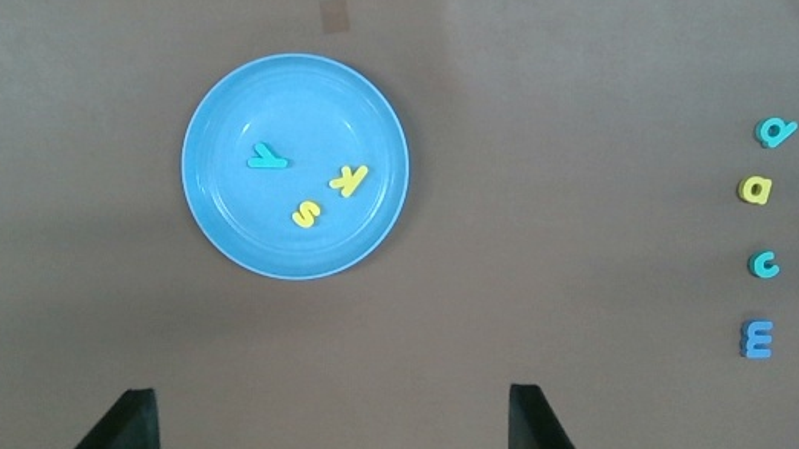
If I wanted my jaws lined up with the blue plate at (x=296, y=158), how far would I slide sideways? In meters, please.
Approximately 0.06 meters to the left.
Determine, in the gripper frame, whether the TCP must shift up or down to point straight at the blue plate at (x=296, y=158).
The gripper should go up.
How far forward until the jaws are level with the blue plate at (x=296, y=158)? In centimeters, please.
38 centimeters along the approach axis.
